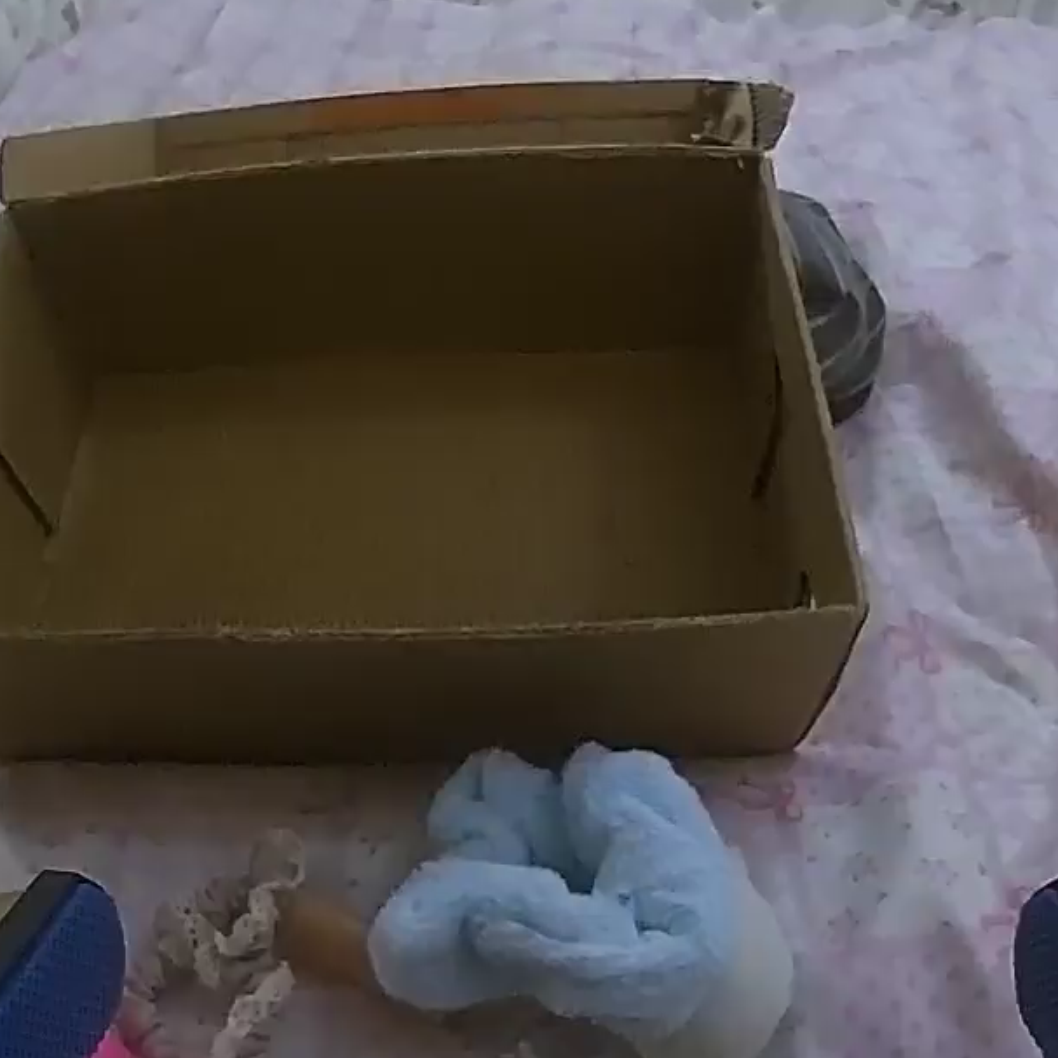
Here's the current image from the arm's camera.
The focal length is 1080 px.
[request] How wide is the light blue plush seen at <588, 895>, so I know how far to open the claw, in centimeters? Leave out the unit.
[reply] 7.4
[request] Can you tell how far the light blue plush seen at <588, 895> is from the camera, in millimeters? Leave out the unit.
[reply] 234
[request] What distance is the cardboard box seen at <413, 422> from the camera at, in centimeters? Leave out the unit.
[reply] 41.6
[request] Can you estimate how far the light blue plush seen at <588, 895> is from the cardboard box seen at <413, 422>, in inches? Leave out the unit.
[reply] 9.3
